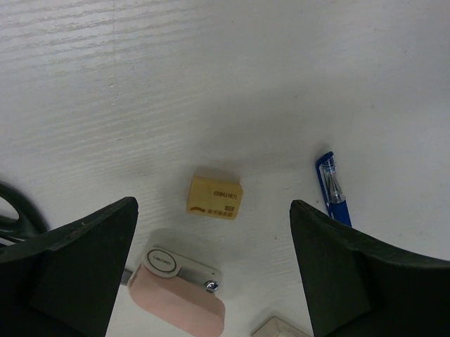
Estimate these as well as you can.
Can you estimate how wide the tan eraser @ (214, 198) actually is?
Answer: Approximately 3.2 centimetres.
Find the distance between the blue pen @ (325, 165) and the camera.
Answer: Approximately 17.6 centimetres.
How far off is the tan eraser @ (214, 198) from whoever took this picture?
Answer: Approximately 17.0 centimetres.
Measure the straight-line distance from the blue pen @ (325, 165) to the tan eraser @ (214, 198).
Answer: Approximately 7.4 centimetres.
